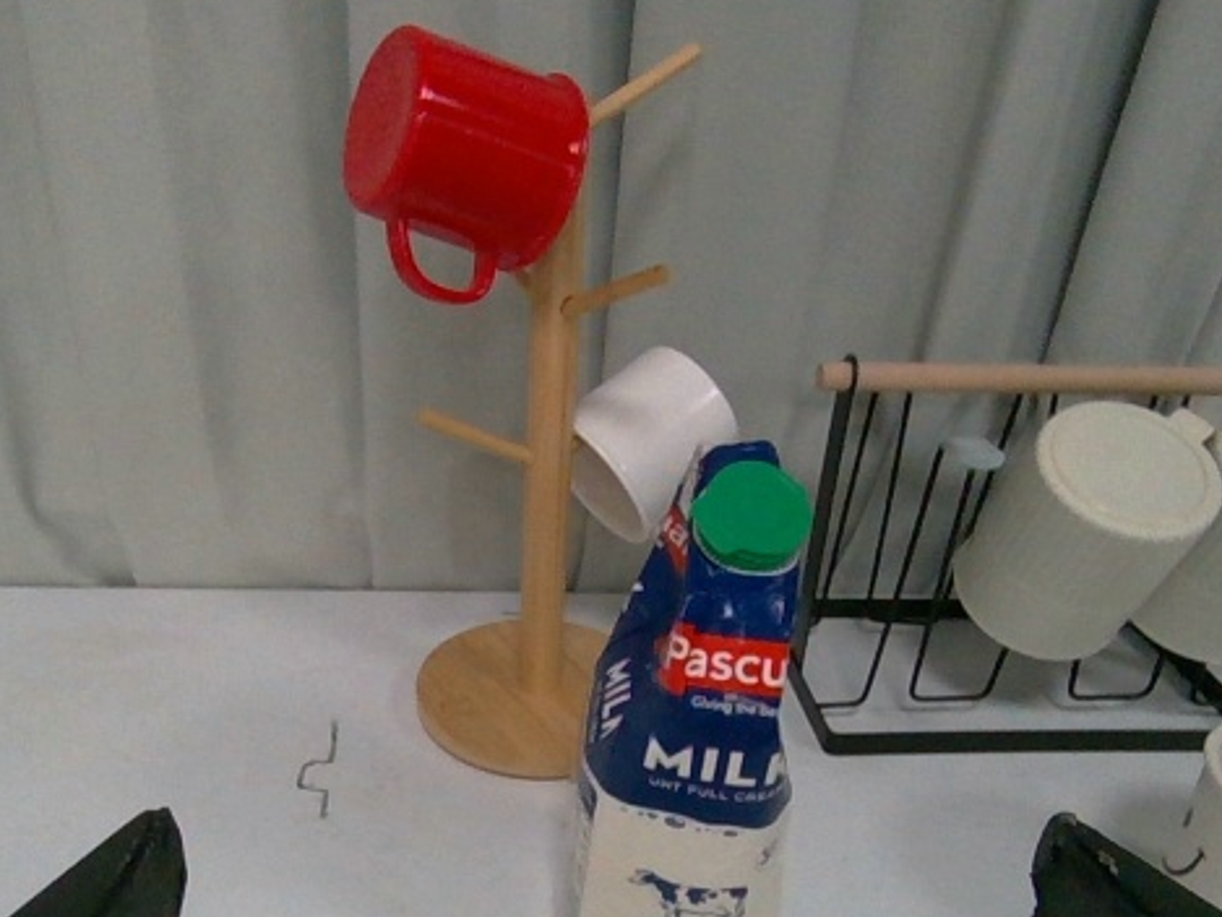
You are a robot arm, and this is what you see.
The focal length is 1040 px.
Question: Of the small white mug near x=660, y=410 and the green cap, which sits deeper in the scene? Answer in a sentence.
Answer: Ranking the small white mug near x=660, y=410 and the green cap by depth, the farther comes out as the small white mug.

